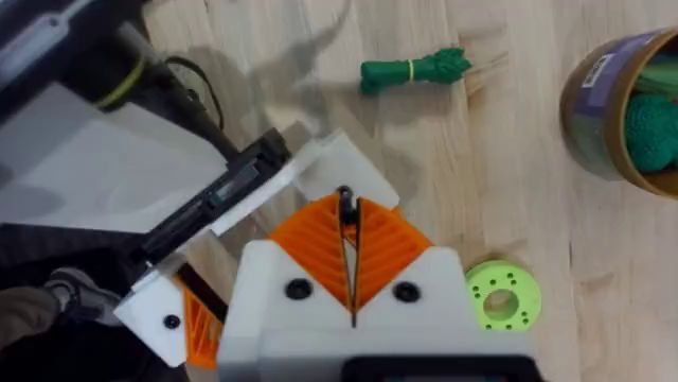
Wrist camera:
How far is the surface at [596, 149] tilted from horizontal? 83 deg
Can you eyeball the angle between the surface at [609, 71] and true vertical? 5 deg
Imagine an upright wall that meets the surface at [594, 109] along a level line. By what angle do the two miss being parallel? 4 deg
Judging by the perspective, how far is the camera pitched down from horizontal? 76 deg
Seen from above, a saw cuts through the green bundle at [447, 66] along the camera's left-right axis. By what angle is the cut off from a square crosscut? 80 deg
